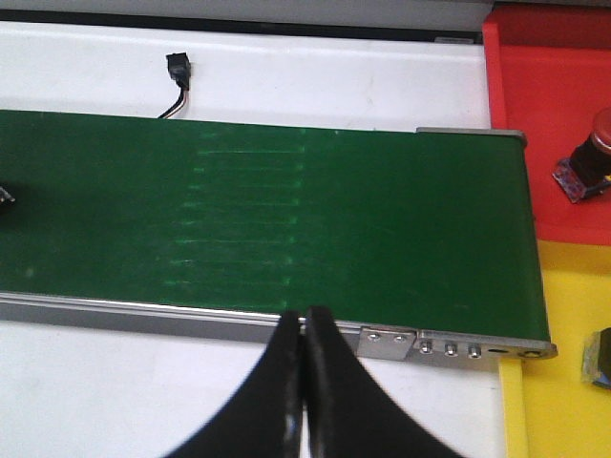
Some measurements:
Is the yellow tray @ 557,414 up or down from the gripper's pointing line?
It's down.
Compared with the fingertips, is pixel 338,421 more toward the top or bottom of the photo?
Pixel 338,421 is closer to the bottom edge than the fingertips.
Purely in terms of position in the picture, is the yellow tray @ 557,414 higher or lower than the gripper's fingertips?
The yellow tray @ 557,414 is lower in the picture.
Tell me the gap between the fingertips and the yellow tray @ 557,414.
Something like 11.0 inches.
